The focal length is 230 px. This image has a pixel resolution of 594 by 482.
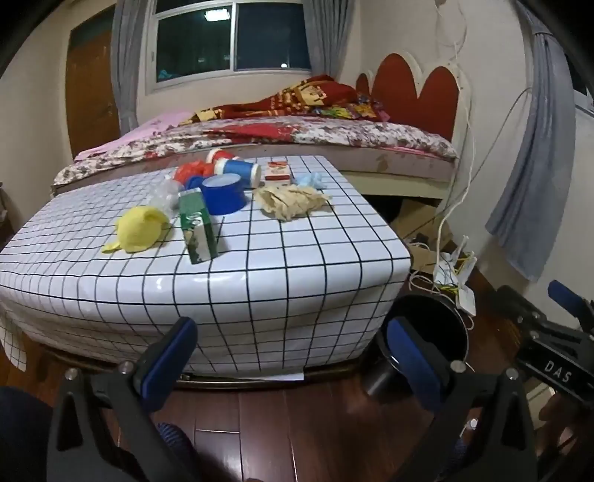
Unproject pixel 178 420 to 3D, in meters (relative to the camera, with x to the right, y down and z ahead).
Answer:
(-0.288, 0.432, 0.413)

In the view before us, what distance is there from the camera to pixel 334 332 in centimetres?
34.8

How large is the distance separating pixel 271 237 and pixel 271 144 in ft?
1.720

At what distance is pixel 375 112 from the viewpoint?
130.1cm

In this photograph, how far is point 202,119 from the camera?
4.083 feet

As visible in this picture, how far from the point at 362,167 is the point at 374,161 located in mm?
56

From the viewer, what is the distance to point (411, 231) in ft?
3.416

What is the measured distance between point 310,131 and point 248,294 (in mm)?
680

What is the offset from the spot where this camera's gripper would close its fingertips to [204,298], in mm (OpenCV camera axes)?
(-101, 19, 119)

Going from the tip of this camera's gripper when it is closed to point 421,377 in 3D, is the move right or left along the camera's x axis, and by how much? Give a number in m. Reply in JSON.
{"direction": "right", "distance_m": 0.052}

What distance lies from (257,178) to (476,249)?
1.020m

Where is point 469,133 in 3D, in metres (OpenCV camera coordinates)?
(0.850, -0.569, 0.717)

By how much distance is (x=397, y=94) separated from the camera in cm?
112.5

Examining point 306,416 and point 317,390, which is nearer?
point 306,416

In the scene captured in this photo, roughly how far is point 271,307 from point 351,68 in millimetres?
2368

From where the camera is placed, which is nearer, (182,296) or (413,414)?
(182,296)

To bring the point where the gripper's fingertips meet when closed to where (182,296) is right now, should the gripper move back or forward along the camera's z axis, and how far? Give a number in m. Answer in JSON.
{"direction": "forward", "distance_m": 0.115}

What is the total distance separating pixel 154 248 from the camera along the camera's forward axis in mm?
297

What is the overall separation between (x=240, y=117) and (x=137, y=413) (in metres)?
1.596

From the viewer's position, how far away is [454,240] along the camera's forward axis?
37.53 inches

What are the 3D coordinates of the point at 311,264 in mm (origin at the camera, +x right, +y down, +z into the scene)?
(25, 13, 267)

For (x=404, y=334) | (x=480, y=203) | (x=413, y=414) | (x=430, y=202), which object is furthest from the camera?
(x=430, y=202)

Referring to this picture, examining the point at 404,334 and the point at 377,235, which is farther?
the point at 377,235

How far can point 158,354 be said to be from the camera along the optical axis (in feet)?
0.239

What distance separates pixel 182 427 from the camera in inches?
15.73

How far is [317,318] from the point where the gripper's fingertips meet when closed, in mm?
192

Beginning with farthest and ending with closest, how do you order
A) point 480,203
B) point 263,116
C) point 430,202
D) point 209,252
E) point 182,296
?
1. point 263,116
2. point 430,202
3. point 480,203
4. point 209,252
5. point 182,296
